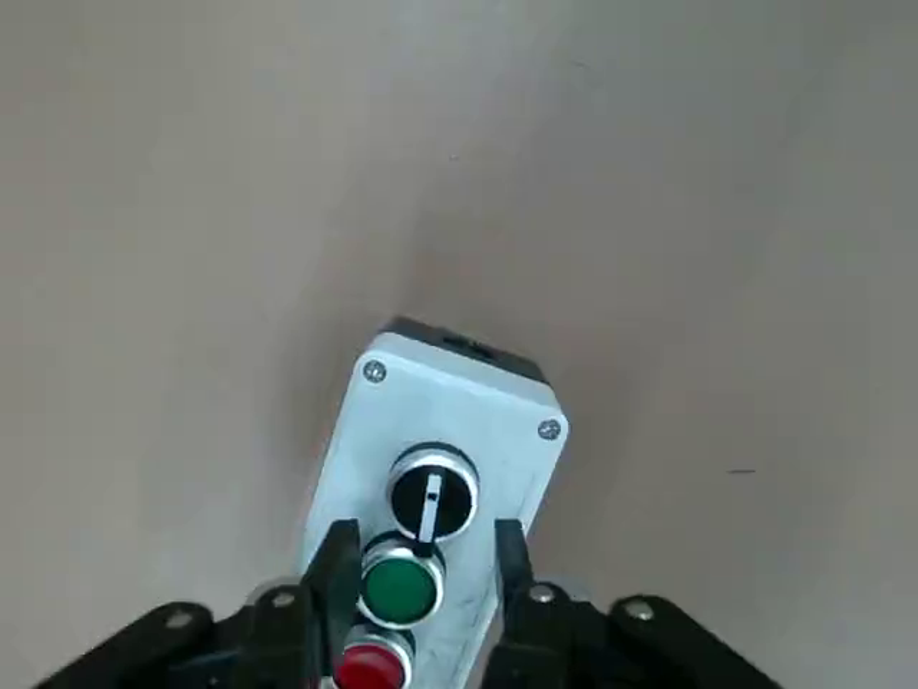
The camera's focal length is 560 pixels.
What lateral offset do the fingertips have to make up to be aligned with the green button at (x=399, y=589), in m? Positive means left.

+0.011

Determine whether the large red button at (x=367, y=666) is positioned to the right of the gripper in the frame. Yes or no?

no

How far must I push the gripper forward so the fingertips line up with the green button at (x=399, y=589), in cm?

1.4

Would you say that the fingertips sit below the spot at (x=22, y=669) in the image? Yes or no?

no

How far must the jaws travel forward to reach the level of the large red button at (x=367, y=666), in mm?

13

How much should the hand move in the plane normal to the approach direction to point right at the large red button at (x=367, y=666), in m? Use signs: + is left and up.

[+0.021, -0.048]

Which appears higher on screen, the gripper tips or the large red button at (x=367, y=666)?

the gripper tips

